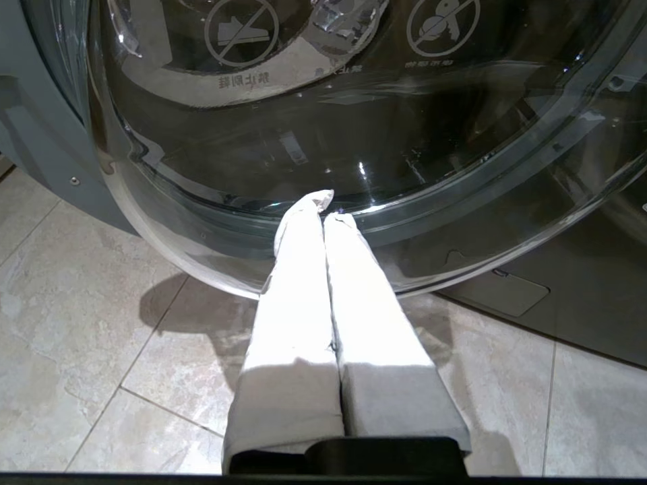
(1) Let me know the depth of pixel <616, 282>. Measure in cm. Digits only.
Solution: 69.8
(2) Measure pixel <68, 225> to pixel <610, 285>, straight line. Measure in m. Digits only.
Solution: 1.012
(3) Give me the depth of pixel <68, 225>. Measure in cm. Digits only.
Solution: 89.5
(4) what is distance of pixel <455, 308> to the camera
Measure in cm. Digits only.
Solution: 89.1
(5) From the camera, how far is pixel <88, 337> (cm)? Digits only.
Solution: 76.4
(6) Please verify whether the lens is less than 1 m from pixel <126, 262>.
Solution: Yes.
